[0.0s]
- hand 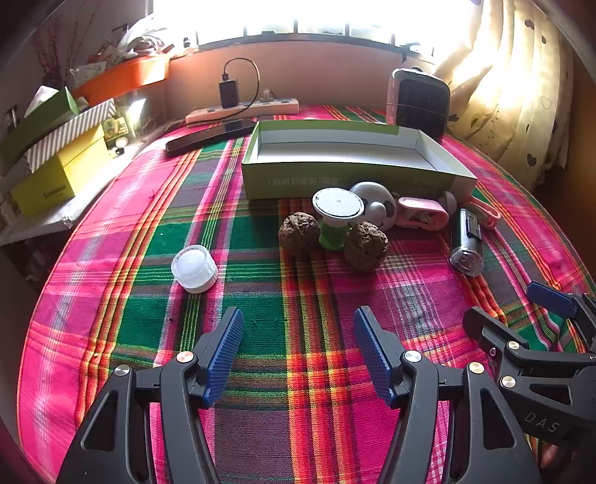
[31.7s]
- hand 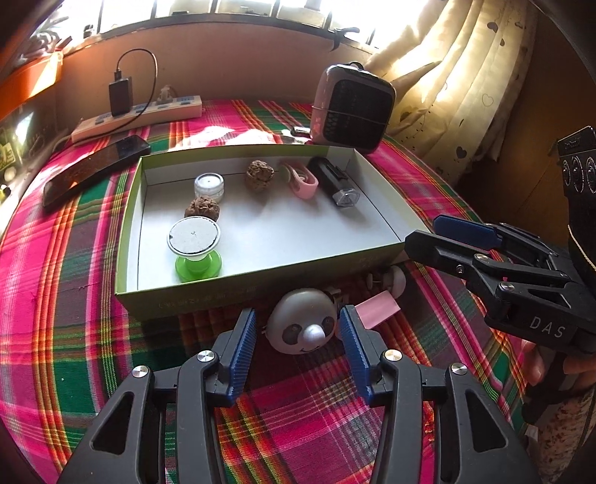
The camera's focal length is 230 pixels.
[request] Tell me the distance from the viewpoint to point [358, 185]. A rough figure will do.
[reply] 26 cm
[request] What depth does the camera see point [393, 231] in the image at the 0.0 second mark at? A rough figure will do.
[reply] 18 cm
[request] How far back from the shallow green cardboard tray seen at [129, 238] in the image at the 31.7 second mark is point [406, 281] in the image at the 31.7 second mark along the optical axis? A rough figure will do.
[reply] 7 cm
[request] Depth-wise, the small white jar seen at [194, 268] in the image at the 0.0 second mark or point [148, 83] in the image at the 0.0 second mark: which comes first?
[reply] The small white jar seen at [194, 268] in the image at the 0.0 second mark
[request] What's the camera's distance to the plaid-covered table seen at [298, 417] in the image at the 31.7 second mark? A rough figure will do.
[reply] 11 cm
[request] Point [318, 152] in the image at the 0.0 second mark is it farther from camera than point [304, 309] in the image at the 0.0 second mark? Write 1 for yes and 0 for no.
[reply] 1
